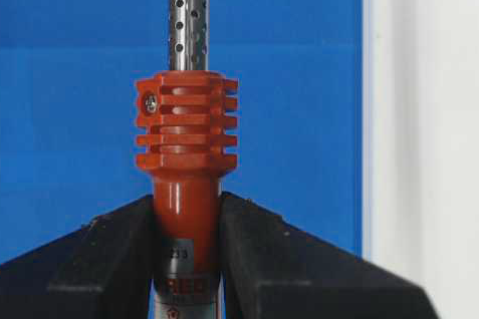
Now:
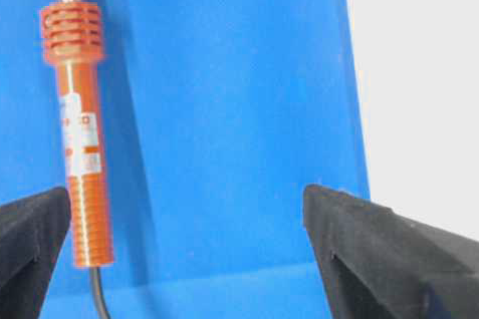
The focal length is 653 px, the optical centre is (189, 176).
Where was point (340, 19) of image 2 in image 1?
out of view
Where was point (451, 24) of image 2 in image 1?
out of view
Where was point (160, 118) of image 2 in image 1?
out of view
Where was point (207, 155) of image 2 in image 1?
out of view
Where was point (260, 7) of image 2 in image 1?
out of view
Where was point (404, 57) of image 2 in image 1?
out of view
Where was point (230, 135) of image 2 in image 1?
out of view
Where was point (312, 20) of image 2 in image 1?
out of view
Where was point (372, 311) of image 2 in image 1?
on the gripper
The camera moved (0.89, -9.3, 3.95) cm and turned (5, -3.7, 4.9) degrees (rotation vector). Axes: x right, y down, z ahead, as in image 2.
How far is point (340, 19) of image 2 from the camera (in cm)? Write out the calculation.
Same point in image 1: out of view, so can't triangulate
Depth by eye ≈ 28.8 cm
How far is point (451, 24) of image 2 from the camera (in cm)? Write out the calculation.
Same point in image 1: out of view, so can't triangulate
Depth by eye ≈ 29.2 cm
